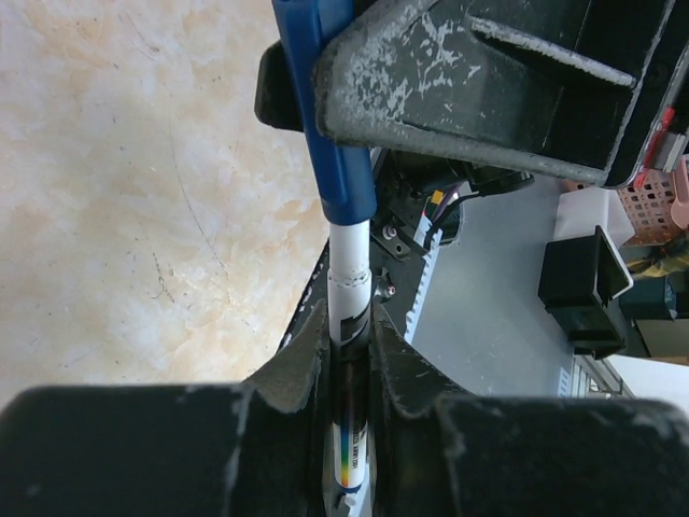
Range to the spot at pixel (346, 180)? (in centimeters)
7.5 centimeters
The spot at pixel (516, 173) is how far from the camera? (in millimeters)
332 millimeters
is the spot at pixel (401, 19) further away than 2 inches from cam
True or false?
True
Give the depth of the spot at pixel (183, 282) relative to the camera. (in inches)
10.3 inches
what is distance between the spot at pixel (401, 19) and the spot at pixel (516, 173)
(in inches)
11.7 inches
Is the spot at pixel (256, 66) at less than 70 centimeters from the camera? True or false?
True
